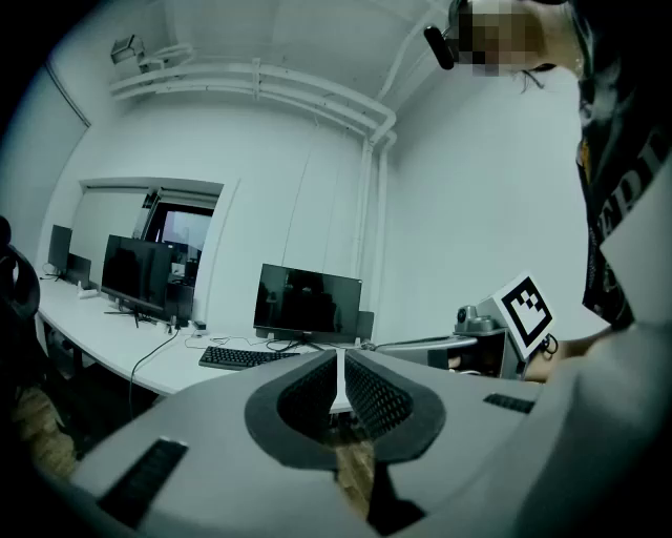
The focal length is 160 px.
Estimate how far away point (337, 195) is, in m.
1.31
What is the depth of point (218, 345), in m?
0.67
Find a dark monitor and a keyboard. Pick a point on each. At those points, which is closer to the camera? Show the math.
Dark monitor: at (297, 302), depth: about 88.8 cm
Keyboard: at (215, 357), depth: about 50.8 cm
Compare the depths: 50.8 < 88.8
Answer: keyboard
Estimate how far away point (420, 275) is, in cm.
103.9
